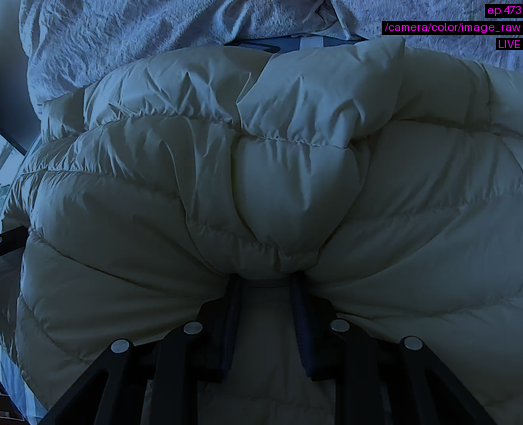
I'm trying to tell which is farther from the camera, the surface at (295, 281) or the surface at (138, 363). The surface at (295, 281).
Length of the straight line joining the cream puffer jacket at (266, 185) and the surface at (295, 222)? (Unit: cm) Approximately 1.6 cm.
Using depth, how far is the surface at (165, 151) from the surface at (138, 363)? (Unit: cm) Approximately 7.9 cm.
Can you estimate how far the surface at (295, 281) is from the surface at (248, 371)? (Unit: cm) Approximately 4.2 cm.
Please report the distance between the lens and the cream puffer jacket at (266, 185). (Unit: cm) Approximately 8.4 cm.
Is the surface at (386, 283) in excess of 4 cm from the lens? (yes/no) Yes.
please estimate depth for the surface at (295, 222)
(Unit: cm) Approximately 8.4 cm.
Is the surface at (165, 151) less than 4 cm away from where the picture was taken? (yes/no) No.
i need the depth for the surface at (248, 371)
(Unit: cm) Approximately 7.8 cm.
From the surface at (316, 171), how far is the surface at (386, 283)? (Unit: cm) Approximately 5.0 cm.
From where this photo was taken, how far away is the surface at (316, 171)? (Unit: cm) Approximately 7.9 cm.
